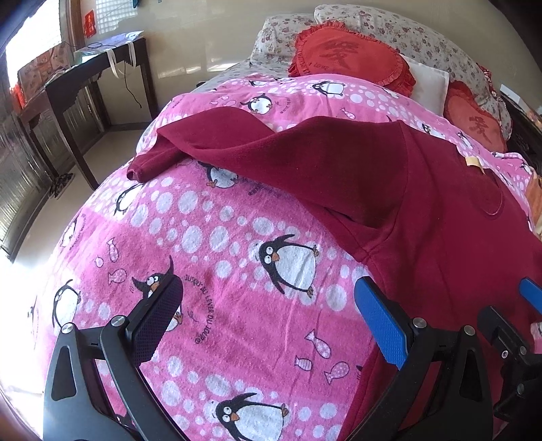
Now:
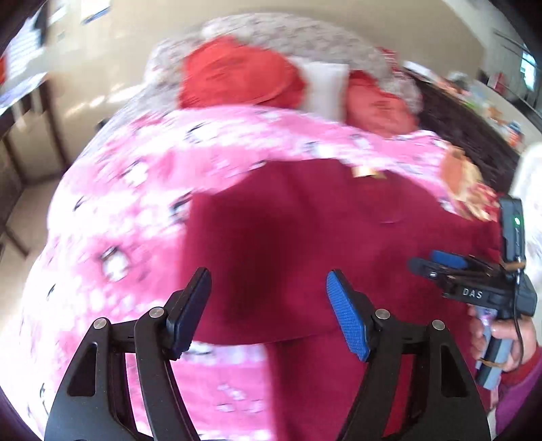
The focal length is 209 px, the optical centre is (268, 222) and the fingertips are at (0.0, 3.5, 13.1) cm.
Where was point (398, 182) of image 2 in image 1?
[498, 183]
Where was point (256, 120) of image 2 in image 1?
[380, 92]
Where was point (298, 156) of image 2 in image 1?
[420, 130]
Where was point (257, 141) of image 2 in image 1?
[384, 107]
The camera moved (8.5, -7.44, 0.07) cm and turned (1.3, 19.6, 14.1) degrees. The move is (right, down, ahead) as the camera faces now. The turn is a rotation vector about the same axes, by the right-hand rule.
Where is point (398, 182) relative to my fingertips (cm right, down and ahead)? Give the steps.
Same point in image 1: (498, 183)
Lens distortion: too large to triangulate
Depth by eye ≈ 27.3 cm
Right of the camera ≈ 20.1 cm
Down from the camera ≈ -6.1 cm
From the fingertips = (right, down, depth) - fingertips = (20.1, -6.1, 27.3) - (0.0, 3.5, 13.1) = (20.1, -9.6, 14.2) cm
If I closed now, would that point be between the fingertips? no
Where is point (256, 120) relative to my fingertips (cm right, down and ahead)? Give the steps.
Same point in image 1: (380, 92)
Lens distortion: too large to triangulate
Depth by eye ≈ 30.4 cm
Right of the camera ≈ -1.9 cm
Down from the camera ≈ -16.0 cm
From the fingertips = (right, down, depth) - fingertips = (-1.9, -16.0, 30.4) - (0.0, 3.5, 13.1) = (-1.9, -19.5, 17.3) cm
If I closed now, would that point be between the fingertips? no
